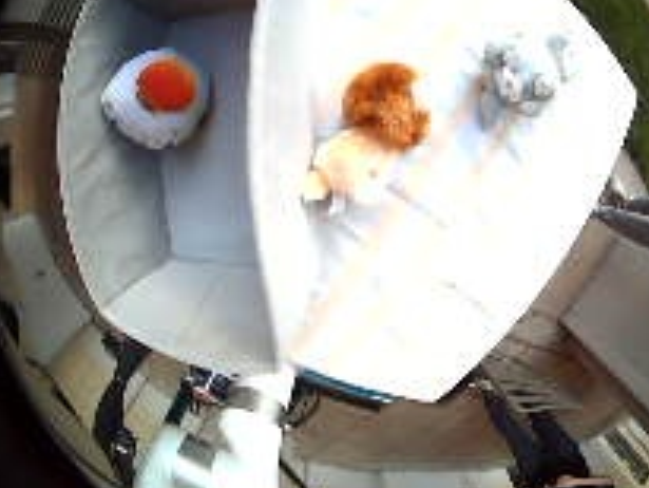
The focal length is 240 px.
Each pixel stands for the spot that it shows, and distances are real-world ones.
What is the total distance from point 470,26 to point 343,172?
0.237 metres

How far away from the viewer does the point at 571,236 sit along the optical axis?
245mm

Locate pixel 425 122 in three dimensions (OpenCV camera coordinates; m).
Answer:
(0.083, -0.101, 0.170)

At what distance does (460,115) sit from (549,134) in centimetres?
13.9

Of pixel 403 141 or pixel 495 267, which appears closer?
pixel 403 141

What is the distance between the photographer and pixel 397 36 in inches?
7.36

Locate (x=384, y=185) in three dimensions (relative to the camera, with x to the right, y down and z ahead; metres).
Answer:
(0.054, -0.052, 0.210)

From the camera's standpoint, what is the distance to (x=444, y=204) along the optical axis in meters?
0.258

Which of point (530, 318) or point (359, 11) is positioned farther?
point (530, 318)

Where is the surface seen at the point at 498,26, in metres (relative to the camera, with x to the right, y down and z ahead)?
(0.196, -0.253, 0.150)

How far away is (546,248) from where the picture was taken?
0.260 meters

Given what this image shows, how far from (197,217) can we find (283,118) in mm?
222

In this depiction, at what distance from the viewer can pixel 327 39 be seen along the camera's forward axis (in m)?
0.204

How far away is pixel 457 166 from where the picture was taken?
0.236m

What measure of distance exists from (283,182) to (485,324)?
0.367m

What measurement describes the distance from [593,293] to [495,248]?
1.678 meters

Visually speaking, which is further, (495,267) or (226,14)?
(495,267)

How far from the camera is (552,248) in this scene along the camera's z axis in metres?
0.258

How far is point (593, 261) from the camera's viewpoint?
3.094 feet

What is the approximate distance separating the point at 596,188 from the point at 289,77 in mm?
452

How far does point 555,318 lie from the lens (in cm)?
116.3
